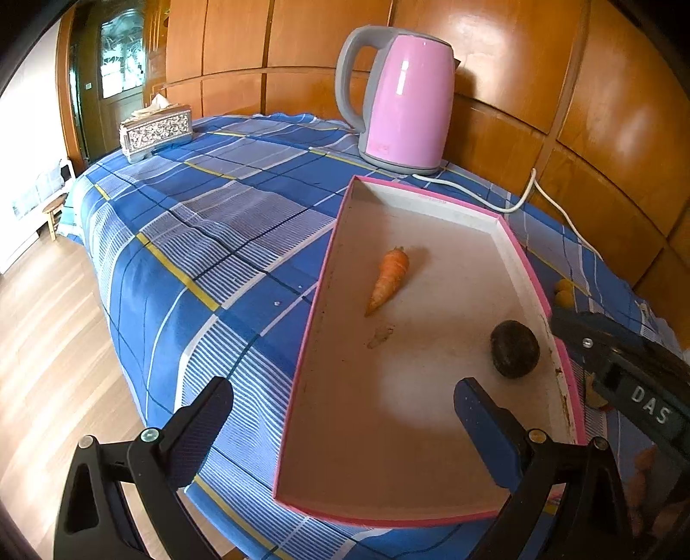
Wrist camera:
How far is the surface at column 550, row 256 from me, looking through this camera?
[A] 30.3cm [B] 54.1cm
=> A
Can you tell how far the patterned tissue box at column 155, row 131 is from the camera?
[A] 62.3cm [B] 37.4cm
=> B
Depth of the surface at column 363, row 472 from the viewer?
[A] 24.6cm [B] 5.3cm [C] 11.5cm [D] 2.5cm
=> C
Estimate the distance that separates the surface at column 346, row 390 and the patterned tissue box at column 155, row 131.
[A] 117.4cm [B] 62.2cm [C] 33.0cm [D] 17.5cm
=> B
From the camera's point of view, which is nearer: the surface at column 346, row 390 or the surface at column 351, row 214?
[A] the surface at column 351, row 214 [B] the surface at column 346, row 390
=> B
